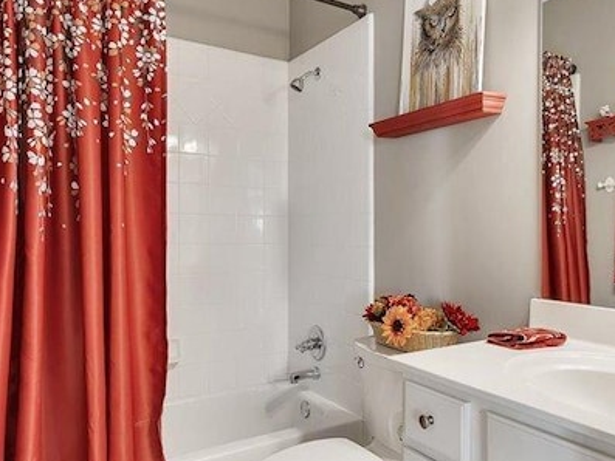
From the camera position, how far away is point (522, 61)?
1.42m

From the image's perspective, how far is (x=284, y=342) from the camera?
105 inches

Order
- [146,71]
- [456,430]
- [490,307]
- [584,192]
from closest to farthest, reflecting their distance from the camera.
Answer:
[456,430] → [584,192] → [490,307] → [146,71]

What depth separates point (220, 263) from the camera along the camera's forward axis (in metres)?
2.53

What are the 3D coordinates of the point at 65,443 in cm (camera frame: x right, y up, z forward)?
(-79, -71, 175)

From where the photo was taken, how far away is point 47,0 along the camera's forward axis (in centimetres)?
172

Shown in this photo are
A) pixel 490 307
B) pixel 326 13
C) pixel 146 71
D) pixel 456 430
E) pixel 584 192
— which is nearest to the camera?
pixel 456 430

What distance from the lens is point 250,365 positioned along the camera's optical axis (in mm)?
2569

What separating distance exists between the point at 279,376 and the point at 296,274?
548 millimetres

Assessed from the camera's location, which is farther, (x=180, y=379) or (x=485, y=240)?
(x=180, y=379)

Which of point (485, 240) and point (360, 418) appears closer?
point (485, 240)

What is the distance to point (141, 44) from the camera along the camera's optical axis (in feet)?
6.14

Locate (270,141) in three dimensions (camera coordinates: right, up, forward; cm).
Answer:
(-18, 46, 265)

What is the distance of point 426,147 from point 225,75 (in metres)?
1.22

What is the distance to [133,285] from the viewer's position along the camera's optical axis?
180 centimetres

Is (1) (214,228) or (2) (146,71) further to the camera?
(1) (214,228)

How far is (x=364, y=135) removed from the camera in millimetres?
2081

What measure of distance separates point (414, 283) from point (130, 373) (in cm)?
103

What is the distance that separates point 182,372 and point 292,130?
131cm

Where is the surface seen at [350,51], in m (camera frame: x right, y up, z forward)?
(0.19, 0.76, 2.15)

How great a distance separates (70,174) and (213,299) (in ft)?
3.17

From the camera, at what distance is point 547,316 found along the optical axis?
133cm

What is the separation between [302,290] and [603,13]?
1745mm
